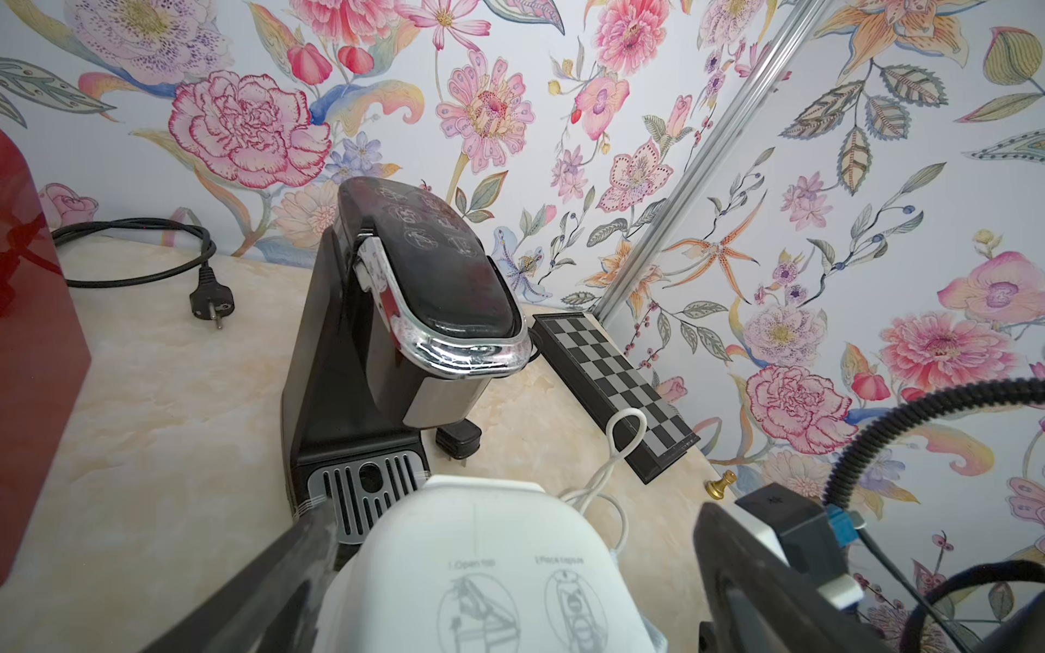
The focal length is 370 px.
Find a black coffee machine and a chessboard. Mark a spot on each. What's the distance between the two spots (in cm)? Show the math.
Black coffee machine: pixel (411, 330), depth ≈ 18.7 cm
Chessboard: pixel (596, 373), depth ≈ 63.1 cm
Offset in the image plane ≈ 20.8 cm
Depth offset = 63.1 − 18.7 = 44.4 cm
Total distance = √(offset in the image plane² + depth offset²) = √(20.8² + 44.4²) = 49.0 cm
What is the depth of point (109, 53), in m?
0.359
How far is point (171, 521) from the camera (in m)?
0.265
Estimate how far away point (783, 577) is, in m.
0.071
